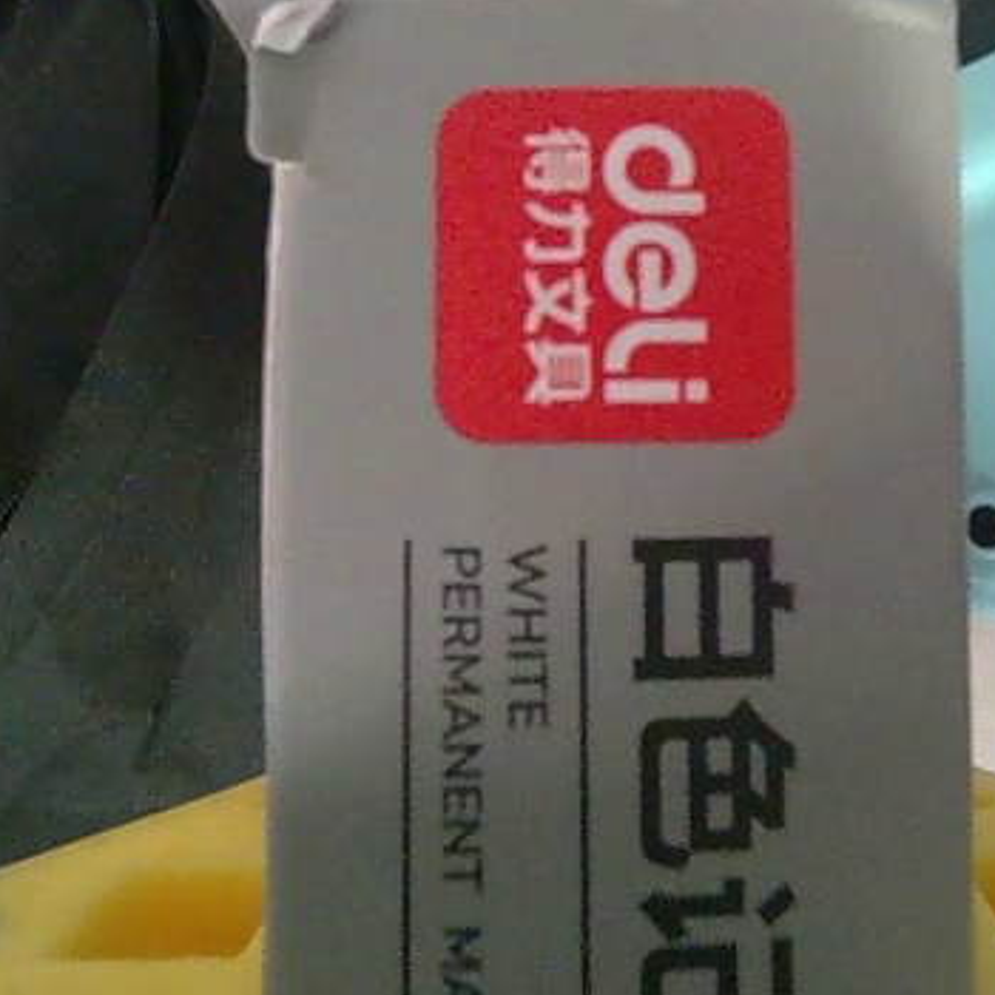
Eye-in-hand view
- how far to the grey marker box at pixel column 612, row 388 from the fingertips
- Straight-line range from the fingertips to the grey marker box at pixel column 612, row 388: 5.4 centimeters.
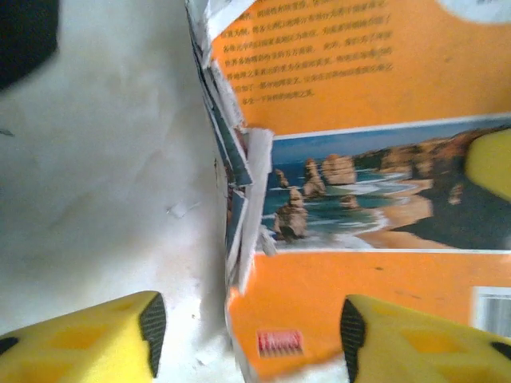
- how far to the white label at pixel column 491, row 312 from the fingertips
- Straight-line range from the fingertips to the white label at pixel column 491, row 312: 10.6 centimeters.
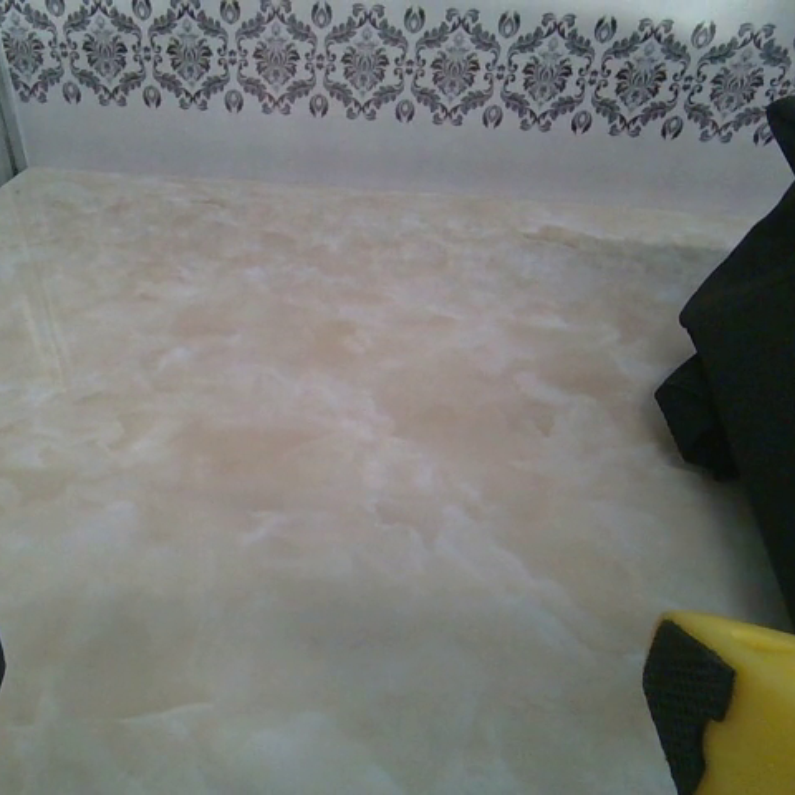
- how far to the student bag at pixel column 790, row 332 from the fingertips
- Straight-line range from the fingertips to the student bag at pixel column 790, row 332: 19.0 centimeters.
